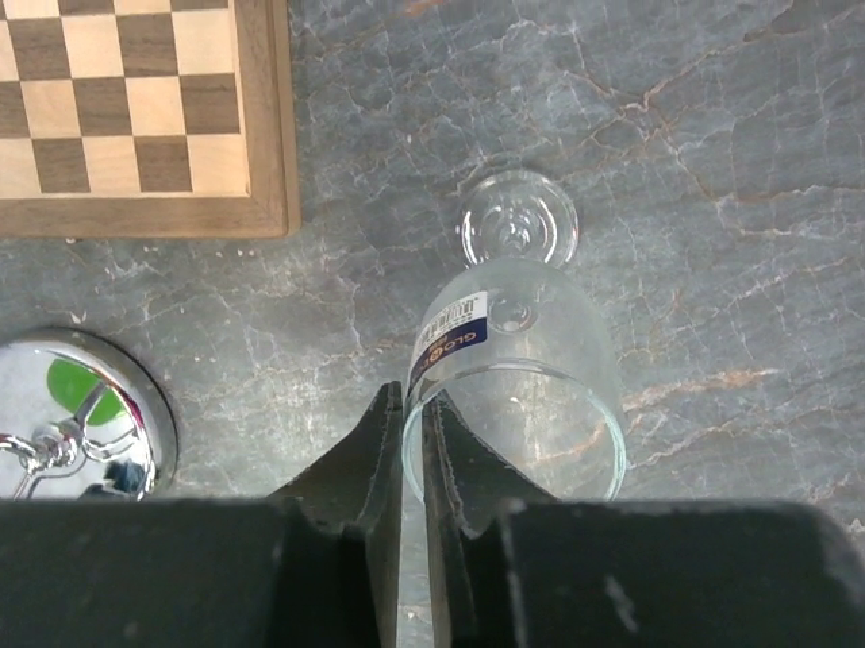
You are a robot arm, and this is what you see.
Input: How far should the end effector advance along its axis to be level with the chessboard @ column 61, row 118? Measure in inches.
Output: It's 8.1in.
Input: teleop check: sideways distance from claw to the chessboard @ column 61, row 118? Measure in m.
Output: Around 0.194m to the left.
